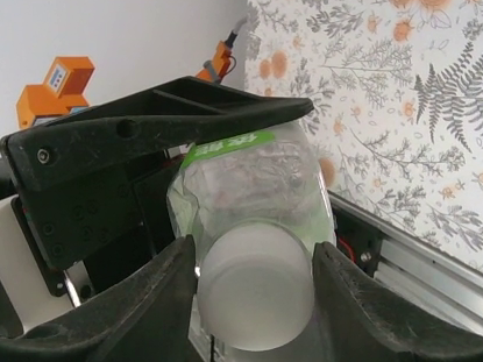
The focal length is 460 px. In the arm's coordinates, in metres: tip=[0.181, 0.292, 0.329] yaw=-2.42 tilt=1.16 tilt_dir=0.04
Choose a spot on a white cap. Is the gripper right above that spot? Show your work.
White cap: pixel (254, 285)
Where the gripper would land: right of the picture
Offset right in the picture: about 0.021 m (measured parallel to the ground, though from here the point appears left of the landing spot)
Offset up in the picture: about -0.002 m
Picture right, in the arm's axes = (cos(yaw), sin(yaw)) = (cos(-2.42), sin(-2.42)) = (-0.751, -0.661)
Picture up, in the arm's axes = (-sin(yaw), cos(yaw)) = (0.661, -0.751)
Move = offset right * picture right + offset up * picture up = 0.021 * (-0.751, -0.661) + (-0.002) * (0.661, -0.751) = (-0.017, -0.012) m
Goal = tip + move = (0.181, 0.292) + (-0.017, -0.012) = (0.164, 0.280) m
Length of the move = sqrt((-0.017)^2 + (-0.012)^2) = 0.021 m
Lined up (within 0.02 m)? 0.021 >= 0.02, so no
